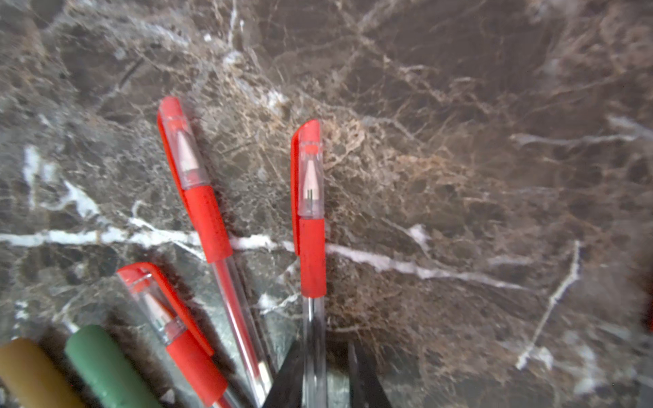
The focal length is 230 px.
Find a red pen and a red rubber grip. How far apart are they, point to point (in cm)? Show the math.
Red pen: at (189, 349), depth ≈ 9.6 cm
Red rubber grip: at (200, 196), depth ≈ 9.3 cm
Offset in the image plane ≈ 6.0 cm
Depth offset = 9.6 - 9.3 = 0.3 cm
Distance = √(offset in the image plane² + depth offset²) = √(6.0² + 0.3²) = 6.0 cm
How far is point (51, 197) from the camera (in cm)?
10.7
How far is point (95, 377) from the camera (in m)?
0.095
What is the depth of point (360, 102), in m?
0.098
